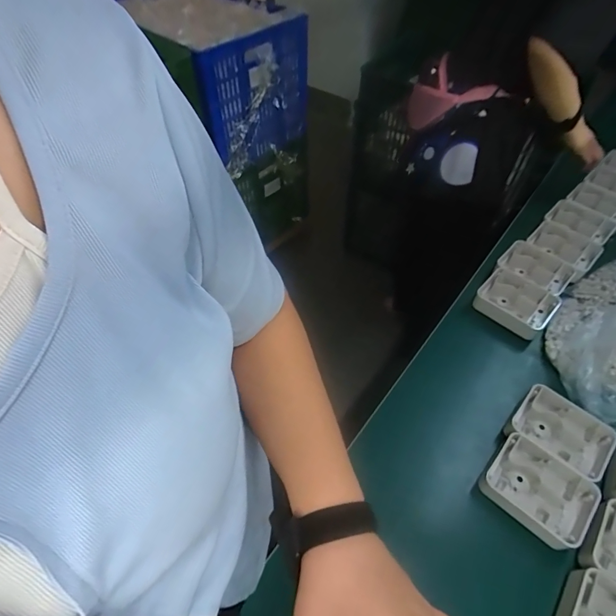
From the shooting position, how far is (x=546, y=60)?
2.093 ft

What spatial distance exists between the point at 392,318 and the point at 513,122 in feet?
3.27

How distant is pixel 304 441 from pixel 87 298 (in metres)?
0.22

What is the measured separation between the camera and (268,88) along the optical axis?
1.22m

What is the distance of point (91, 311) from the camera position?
17.1 centimetres

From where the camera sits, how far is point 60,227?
163 mm

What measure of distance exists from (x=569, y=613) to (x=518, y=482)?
0.15 meters

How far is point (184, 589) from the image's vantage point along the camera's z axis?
0.23 m

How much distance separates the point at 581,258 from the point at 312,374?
705 mm

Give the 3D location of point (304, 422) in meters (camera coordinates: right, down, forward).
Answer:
(-0.003, 0.098, 0.337)

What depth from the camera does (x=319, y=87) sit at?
1.87 m

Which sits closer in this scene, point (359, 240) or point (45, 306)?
point (45, 306)

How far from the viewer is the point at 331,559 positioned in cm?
26.8

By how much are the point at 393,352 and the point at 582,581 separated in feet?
4.27

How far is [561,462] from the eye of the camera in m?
0.55

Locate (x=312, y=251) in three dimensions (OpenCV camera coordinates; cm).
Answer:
(2.2, -27.1, 188.5)

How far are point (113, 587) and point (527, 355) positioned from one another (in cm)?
71.0

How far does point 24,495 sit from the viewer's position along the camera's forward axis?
0.522ft

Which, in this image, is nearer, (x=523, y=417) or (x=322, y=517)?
(x=322, y=517)

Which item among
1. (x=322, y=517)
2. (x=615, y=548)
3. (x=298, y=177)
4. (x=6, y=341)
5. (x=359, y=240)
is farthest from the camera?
(x=359, y=240)

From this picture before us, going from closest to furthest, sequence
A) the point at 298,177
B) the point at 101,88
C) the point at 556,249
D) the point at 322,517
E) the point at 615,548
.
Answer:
the point at 101,88, the point at 322,517, the point at 615,548, the point at 556,249, the point at 298,177

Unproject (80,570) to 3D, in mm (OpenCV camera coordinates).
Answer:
(-98, 113, 169)

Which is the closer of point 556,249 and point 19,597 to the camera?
point 19,597
